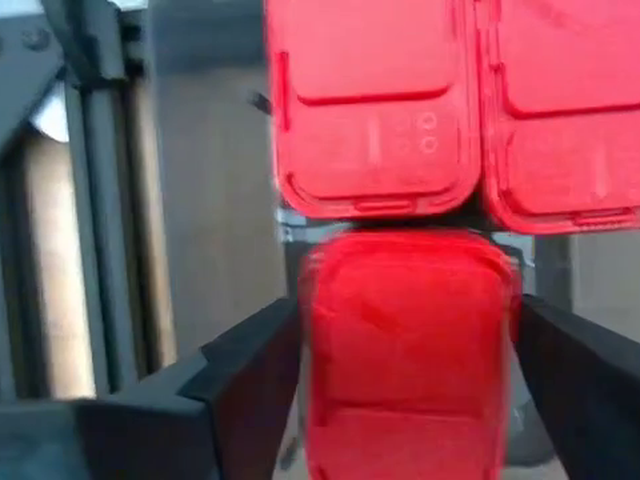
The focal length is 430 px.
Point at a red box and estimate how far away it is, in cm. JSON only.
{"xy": [410, 360], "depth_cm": 9.6}
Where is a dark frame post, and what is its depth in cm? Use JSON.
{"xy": [110, 200], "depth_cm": 17.3}
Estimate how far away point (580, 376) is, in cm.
7.8
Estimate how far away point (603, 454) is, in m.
0.072
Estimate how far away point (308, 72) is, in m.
0.095
